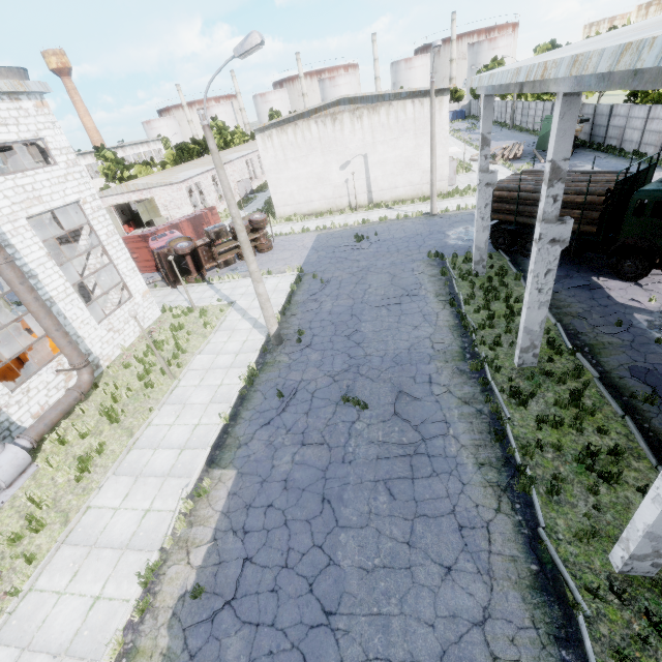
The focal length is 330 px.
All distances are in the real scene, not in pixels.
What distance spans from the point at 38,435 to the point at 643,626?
16.9m

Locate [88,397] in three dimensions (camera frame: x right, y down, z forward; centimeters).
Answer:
(-1043, 287, 1423)

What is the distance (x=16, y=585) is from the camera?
27.0 feet

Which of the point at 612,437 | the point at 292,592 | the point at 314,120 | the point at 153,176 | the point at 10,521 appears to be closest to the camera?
the point at 292,592

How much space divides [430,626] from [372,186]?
101ft

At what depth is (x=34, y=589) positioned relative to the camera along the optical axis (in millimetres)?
8070

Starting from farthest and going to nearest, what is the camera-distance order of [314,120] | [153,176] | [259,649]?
1. [153,176]
2. [314,120]
3. [259,649]

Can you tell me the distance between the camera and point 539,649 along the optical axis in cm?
572

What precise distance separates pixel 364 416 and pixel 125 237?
24388 mm

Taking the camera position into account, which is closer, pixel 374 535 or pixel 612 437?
pixel 374 535

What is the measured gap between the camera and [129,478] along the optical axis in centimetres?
1027

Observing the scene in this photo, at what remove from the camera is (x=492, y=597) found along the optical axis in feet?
20.9

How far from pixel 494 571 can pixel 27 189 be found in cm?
1972

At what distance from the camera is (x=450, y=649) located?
19.4 feet

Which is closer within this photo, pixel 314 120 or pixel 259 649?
pixel 259 649

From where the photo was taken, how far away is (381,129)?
27828mm

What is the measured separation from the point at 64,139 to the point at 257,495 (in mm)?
17419

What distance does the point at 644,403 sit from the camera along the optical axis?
9211mm

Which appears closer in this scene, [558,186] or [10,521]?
[558,186]

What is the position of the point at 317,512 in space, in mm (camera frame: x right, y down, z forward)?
(-353, 4589, 8367)

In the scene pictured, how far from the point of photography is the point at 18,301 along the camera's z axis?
27.1 meters

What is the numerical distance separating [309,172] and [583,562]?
103 ft

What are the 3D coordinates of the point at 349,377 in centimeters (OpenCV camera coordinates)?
(67, 171, 1232)
